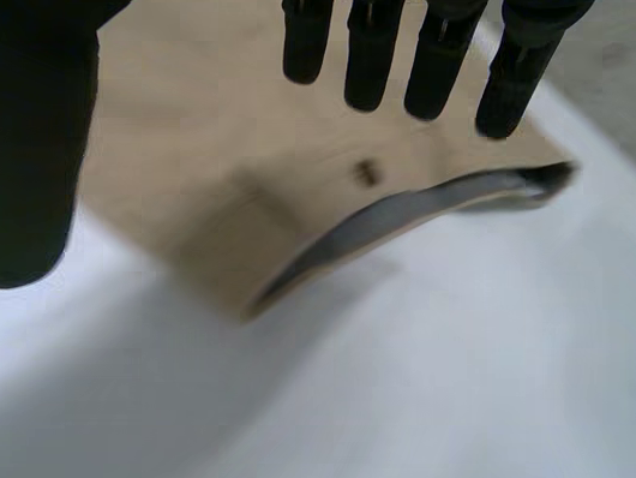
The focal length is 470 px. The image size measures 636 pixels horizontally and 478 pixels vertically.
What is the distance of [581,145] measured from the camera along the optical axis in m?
0.517

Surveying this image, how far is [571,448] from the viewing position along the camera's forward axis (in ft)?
0.832

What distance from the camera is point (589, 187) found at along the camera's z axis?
45.6 cm

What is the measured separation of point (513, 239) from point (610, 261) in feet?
0.355

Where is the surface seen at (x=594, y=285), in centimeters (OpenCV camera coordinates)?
(20.2, 3.4, 35.6)

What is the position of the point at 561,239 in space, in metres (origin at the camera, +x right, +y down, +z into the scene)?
(0.186, 0.001, 0.372)

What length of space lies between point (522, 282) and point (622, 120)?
432 millimetres

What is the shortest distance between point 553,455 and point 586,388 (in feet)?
0.196

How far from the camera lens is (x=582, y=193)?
0.441 meters

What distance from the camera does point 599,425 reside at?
273 mm

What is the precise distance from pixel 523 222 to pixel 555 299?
6.5cm

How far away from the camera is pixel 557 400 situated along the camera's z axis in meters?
0.269

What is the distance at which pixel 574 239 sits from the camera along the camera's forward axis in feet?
1.251

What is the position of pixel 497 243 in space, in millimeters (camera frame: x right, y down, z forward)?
(122, 3, 329)

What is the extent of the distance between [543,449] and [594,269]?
178mm

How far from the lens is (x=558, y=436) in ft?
0.834

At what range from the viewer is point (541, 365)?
27.9 centimetres

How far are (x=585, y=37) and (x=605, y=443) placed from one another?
0.531 m
